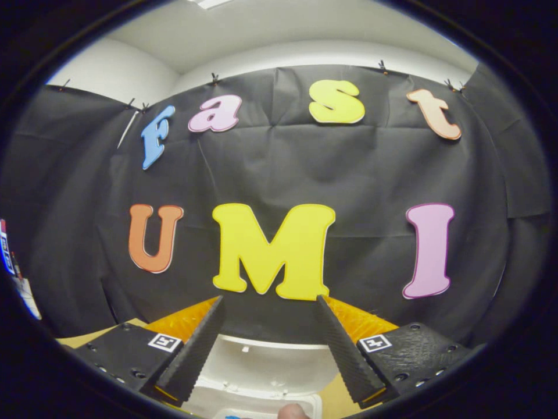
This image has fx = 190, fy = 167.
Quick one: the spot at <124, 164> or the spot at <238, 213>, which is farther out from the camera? the spot at <124, 164>
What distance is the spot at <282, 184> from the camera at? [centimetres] 52.0 cm
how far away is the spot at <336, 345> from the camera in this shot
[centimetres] 7.6 cm
